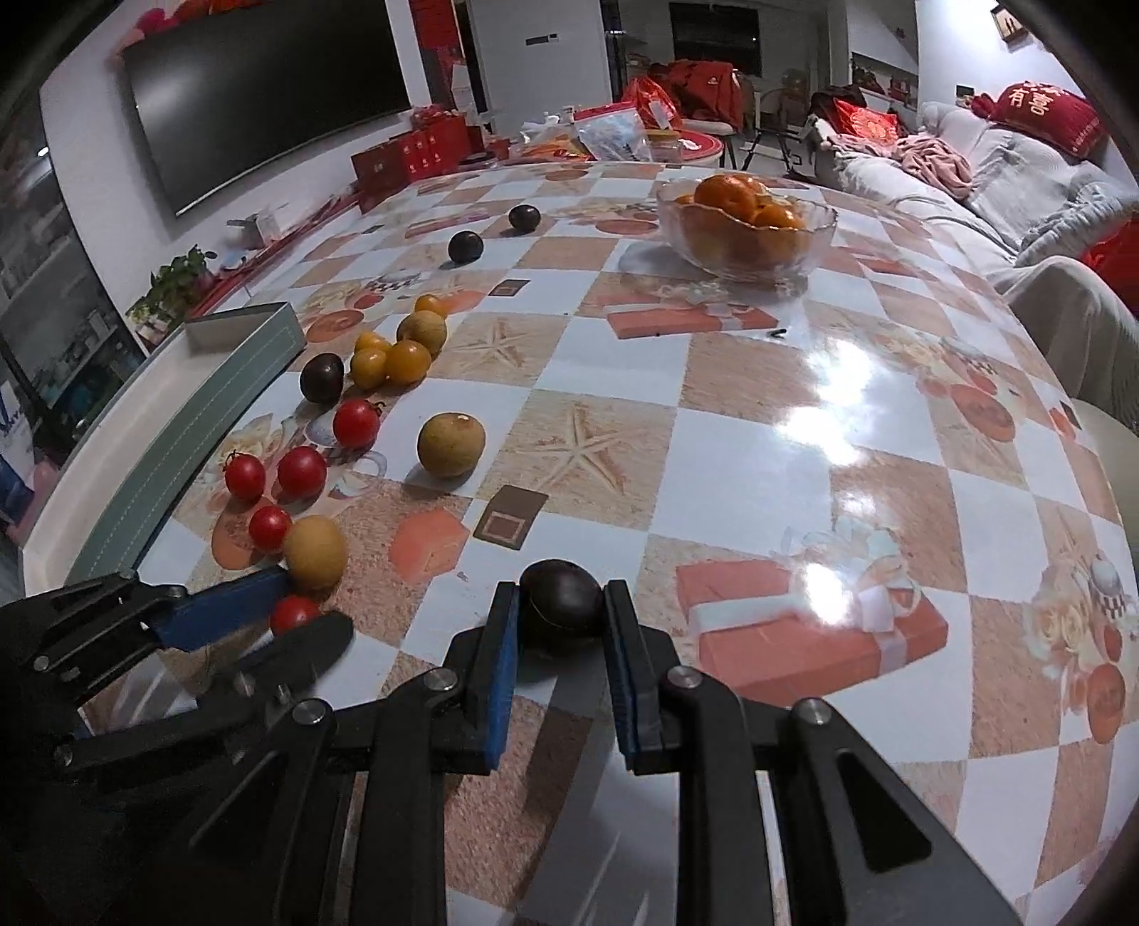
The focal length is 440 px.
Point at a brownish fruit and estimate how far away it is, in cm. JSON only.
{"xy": [453, 439], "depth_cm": 15.5}
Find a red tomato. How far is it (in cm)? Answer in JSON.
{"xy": [243, 467], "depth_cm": 17.0}
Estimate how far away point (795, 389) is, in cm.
17.8
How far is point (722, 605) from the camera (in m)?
0.12
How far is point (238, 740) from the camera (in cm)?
6.9
